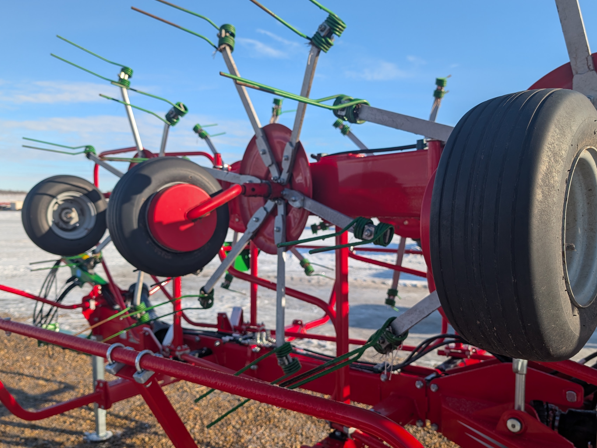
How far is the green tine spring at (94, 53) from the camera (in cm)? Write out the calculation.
Opposite edges: (56, 35), (125, 67)
True size ≈ 41.5 cm
Apparent size = √((125 - 56)² + (67 - 35)²) = 76 px
Focal length ≈ 490 px
Distance from the camera = focal length · true size / apparent size = 490 · 41.5 / 76 = 267.6 cm
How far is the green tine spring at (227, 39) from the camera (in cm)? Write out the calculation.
Opposite edges: (223, 24), (221, 50)
True size ≈ 11.1 cm
Apparent size = √((223 - 221)² + (50 - 24)²) = 26 px
Distance from the camera = focal length · true size / apparent size = 490 · 11.1 / 26 = 209.2 cm
